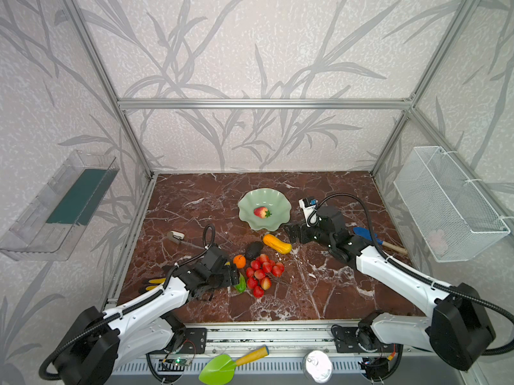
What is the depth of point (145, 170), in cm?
123.1
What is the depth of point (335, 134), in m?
1.11
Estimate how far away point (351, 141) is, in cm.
115.1
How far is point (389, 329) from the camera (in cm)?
59.4
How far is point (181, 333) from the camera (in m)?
0.66
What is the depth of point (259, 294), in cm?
82.4
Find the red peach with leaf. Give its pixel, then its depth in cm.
(262, 212), 102.9 cm
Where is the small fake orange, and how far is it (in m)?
(239, 260), 0.900 m
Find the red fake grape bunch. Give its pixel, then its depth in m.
(261, 270), 0.839 m
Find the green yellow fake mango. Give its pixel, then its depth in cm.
(240, 287), 82.9 cm
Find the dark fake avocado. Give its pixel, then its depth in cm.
(253, 249), 91.5 cm
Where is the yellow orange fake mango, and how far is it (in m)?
(284, 248), 0.924 m
